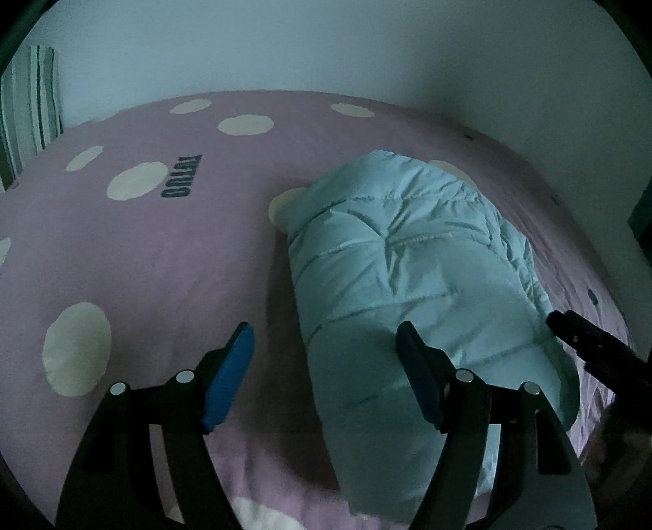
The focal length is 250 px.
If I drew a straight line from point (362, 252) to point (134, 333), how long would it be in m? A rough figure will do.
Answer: About 0.18 metres.
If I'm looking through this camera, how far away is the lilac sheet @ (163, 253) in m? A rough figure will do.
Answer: About 0.20 metres.
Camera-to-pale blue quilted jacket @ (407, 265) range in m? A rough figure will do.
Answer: About 0.14 metres.
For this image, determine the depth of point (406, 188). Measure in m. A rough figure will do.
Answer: About 0.19 metres.
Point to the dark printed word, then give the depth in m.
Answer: (181, 175), 0.27 metres
